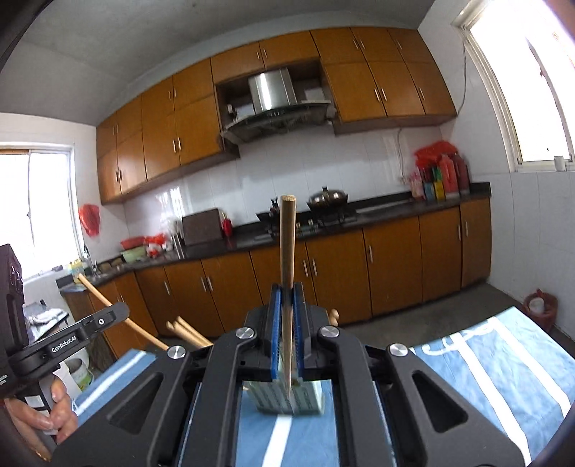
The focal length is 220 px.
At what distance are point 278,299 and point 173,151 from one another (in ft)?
6.29

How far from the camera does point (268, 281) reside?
1.48 m

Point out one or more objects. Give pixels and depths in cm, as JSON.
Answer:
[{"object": "thin round wooden stick", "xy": [288, 244], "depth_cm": 10.0}, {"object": "pale green slotted holder", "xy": [306, 398], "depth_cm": 29.2}]

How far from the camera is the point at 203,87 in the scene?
1.48 metres

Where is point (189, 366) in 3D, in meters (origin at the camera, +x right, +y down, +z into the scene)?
(-0.035, 0.047, 0.063)

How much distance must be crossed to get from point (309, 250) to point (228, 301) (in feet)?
2.31

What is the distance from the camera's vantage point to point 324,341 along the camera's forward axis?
7.5cm

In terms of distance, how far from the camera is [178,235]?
2.04m

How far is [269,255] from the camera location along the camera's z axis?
1.44m

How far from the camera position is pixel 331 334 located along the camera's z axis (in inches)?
3.00

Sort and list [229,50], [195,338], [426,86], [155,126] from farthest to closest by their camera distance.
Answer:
[155,126]
[229,50]
[426,86]
[195,338]

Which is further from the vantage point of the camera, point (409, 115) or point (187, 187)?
point (187, 187)

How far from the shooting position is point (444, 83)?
4.094 ft

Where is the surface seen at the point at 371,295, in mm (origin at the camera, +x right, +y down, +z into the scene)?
(581, 431, 1424)

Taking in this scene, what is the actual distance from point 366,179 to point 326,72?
38.84 inches

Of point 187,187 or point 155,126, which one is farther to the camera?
point 187,187

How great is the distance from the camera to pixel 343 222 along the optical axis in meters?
1.45

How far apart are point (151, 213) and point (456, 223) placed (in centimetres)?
287.5
